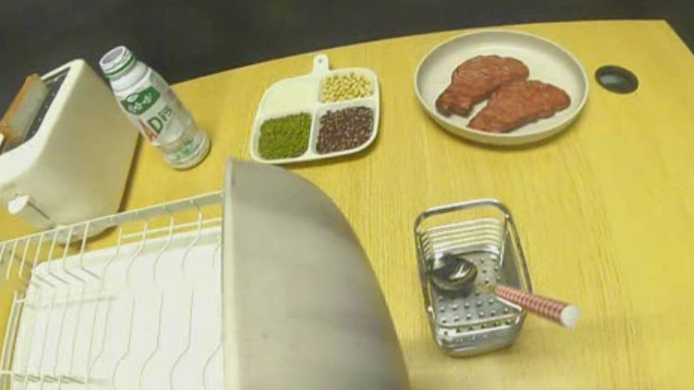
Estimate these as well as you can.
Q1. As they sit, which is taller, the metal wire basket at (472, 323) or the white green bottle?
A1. The white green bottle.

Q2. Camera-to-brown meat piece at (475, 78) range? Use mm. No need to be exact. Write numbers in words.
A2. Five hundred thirty-eight millimetres.

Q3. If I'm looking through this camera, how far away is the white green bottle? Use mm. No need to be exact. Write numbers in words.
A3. Four hundred sixty-eight millimetres.

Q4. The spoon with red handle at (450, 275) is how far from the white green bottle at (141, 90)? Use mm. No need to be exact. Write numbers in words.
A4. Three hundred ninety-three millimetres.

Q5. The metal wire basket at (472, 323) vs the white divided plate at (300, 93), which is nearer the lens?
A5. The metal wire basket.

